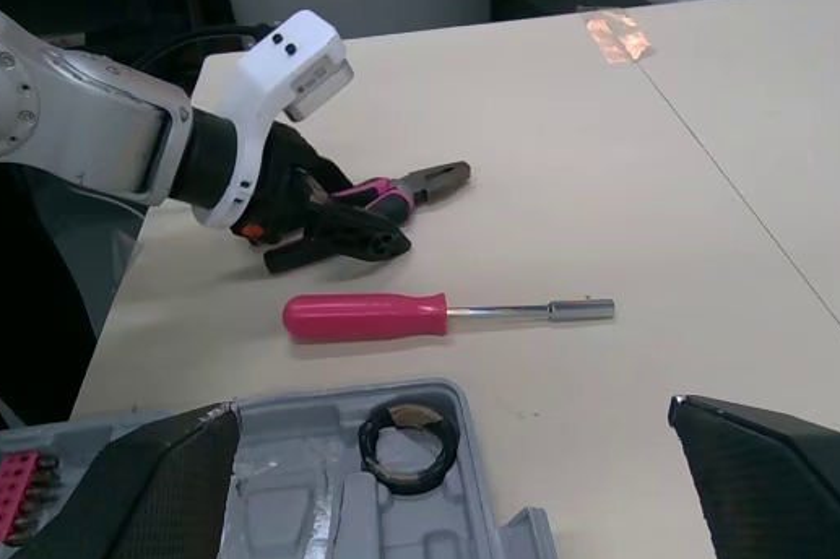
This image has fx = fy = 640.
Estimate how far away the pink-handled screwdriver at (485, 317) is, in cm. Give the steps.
Actual size ~ 18.0 cm
Edges: (283, 317), (611, 317)
Size in the image = 611 - 283 = 328 px
Depth = focal length * actual size / size in the image = 640 * 18.0 / 328 = 35.1 cm
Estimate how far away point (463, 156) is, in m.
0.485
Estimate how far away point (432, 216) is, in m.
0.432
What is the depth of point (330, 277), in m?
0.396
